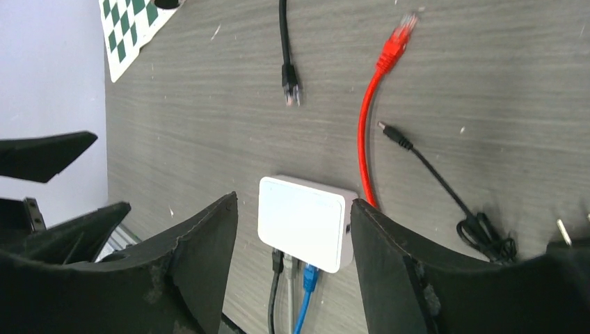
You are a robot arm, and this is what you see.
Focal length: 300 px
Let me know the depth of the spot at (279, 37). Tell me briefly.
Estimated at 30.4 centimeters.
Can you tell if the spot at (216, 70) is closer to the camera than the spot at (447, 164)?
no
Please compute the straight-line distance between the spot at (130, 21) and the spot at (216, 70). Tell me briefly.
Around 29.0 centimeters.
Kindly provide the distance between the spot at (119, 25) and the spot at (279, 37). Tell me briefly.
Around 44.2 centimeters.
